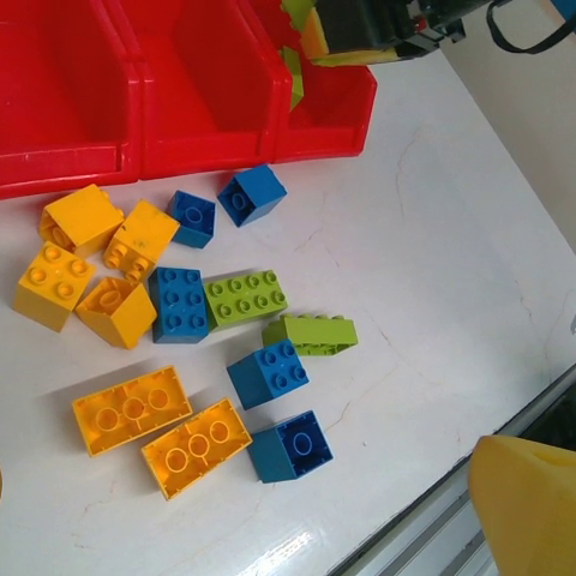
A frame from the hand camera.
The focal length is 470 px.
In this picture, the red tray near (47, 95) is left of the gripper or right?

left

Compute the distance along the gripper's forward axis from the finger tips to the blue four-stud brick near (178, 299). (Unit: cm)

20.2 centimeters

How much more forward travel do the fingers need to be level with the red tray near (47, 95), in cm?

30.7 centimeters

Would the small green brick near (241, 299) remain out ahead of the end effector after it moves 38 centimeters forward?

no

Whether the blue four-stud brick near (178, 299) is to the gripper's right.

no

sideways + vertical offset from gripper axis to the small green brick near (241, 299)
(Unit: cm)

right 0.8 centimeters, down 7.9 centimeters

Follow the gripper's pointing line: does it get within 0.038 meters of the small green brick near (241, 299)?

no

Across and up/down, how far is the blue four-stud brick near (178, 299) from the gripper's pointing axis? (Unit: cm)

left 3.3 centimeters, down 6.7 centimeters

